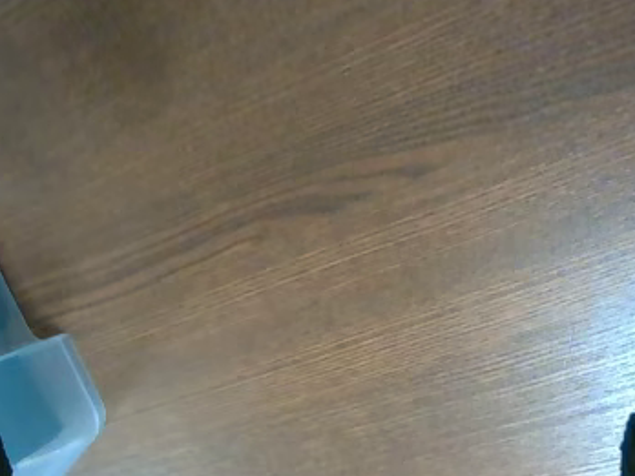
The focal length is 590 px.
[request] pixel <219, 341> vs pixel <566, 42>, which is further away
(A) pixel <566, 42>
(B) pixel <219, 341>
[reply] B
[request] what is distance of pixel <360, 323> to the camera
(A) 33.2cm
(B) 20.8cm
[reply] A
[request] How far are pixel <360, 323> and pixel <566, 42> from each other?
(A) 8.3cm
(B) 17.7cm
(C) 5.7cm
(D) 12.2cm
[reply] B
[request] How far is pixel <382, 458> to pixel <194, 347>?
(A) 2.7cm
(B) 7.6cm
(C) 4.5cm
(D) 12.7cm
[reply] D
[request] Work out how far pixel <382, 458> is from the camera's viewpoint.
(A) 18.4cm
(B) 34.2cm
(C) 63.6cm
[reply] B
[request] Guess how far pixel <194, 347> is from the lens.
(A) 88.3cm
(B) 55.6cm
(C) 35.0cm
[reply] C
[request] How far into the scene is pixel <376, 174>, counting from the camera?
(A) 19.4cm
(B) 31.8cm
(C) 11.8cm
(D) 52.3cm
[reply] B
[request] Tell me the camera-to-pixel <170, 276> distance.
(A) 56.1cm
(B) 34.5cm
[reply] B
